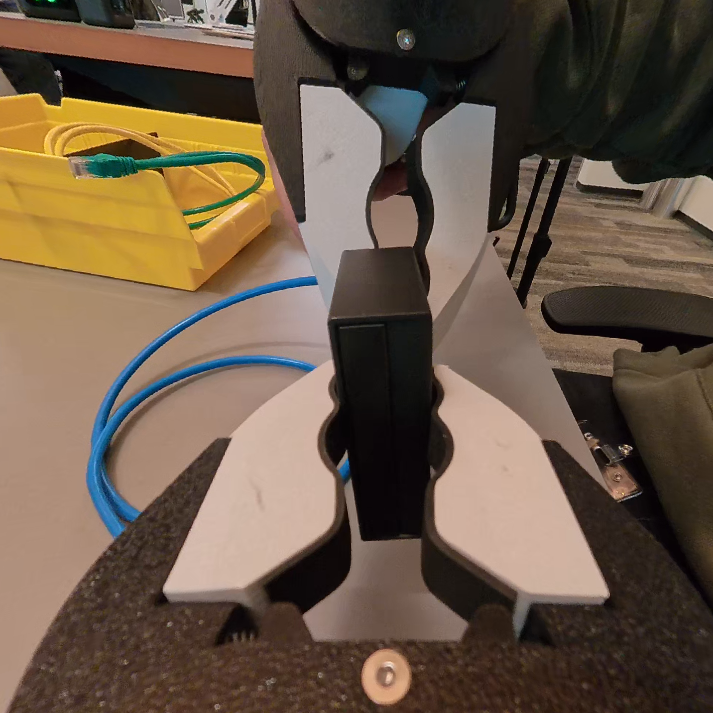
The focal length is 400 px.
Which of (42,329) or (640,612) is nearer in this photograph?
(640,612)

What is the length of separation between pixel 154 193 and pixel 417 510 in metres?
0.319

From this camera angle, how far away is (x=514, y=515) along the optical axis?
6.9cm

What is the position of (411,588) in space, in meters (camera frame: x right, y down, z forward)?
(0.027, 0.112, 0.177)

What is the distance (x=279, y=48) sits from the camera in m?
0.139

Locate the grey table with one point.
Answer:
(15,389)

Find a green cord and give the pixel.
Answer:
(198, 160)

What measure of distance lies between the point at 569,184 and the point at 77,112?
4.393 metres

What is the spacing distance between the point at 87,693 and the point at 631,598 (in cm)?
7.6

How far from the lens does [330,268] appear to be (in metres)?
0.148

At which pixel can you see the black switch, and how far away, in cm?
[379,389], 9.9 cm

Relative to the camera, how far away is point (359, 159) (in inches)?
5.69

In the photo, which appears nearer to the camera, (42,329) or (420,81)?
(420,81)

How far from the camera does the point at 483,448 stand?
86 millimetres

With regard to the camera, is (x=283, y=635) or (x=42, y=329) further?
(x=42, y=329)

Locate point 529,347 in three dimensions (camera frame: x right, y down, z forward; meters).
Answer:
(0.156, -0.005, 0.344)

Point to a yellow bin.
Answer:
[66,229]

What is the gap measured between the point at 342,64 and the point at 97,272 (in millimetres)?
349

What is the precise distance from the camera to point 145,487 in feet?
0.726

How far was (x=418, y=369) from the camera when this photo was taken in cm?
9.6

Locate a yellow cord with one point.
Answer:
(82, 133)

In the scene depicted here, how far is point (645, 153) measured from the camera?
0.829 feet
